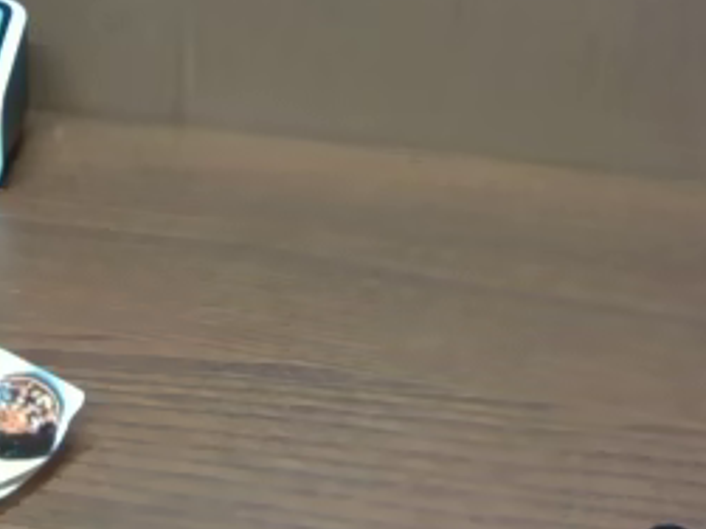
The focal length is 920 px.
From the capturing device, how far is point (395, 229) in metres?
0.53

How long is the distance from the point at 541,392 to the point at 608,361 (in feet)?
0.15

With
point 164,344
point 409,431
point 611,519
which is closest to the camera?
point 611,519

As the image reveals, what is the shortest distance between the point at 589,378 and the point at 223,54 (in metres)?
0.32

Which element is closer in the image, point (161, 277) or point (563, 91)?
point (161, 277)

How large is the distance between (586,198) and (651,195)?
4.3 centimetres

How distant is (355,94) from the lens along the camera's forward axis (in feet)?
2.02

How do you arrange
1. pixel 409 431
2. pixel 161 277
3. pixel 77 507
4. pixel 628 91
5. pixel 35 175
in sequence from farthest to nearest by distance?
pixel 628 91, pixel 35 175, pixel 161 277, pixel 409 431, pixel 77 507

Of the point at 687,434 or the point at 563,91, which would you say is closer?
the point at 687,434

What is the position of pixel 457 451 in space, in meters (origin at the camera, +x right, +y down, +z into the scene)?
(0.039, 0.074, 0.378)

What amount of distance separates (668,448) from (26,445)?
25.4cm

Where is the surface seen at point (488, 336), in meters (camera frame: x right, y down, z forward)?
(0.061, 0.034, 0.451)

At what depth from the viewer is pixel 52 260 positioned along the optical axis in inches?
18.33

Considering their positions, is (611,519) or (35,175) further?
(35,175)

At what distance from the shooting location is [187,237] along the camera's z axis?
19.71 inches

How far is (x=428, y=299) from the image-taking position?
1.550 feet

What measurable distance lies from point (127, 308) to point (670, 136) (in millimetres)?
365

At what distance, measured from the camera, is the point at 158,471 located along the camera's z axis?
13.62 inches

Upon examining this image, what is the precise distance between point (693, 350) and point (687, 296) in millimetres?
51

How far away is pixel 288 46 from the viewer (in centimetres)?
60.3

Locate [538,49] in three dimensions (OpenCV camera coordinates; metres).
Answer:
(0.112, -0.134, 0.588)

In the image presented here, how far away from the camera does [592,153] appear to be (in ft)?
2.03

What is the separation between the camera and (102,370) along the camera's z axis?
1.296 feet
